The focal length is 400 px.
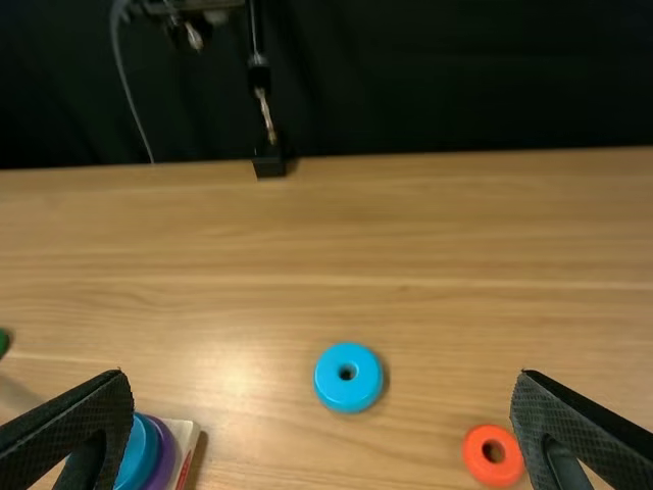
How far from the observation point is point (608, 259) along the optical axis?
1.360 feet

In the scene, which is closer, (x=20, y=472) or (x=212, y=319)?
(x=20, y=472)

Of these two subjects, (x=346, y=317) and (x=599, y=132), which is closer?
(x=346, y=317)

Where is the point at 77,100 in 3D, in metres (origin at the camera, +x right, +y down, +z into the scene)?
(-0.454, -0.274, 0.732)

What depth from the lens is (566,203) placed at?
47.6cm

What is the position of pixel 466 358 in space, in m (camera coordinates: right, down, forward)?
(0.135, 0.104, 0.364)

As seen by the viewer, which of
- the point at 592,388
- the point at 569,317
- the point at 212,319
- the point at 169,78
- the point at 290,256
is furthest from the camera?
the point at 169,78

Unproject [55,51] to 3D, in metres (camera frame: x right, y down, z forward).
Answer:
(-0.452, -0.334, 0.669)

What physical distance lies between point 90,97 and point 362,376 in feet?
2.329

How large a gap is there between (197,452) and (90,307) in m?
0.239

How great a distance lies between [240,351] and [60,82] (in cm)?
64.2

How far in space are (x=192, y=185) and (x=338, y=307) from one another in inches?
13.01

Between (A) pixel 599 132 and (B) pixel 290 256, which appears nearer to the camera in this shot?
(B) pixel 290 256

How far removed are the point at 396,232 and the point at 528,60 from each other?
0.331 meters

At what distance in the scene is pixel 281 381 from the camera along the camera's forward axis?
0.376m

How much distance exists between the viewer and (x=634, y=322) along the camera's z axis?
0.364 metres

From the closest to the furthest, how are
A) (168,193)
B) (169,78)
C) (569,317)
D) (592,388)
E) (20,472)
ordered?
(20,472), (592,388), (569,317), (168,193), (169,78)

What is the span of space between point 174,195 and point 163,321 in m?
0.230

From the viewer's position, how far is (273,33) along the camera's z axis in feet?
1.999

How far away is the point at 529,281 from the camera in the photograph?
1.348 feet

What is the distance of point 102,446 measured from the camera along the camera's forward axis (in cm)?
8.3

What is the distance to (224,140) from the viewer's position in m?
0.756

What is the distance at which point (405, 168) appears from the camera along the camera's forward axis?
1.848 ft
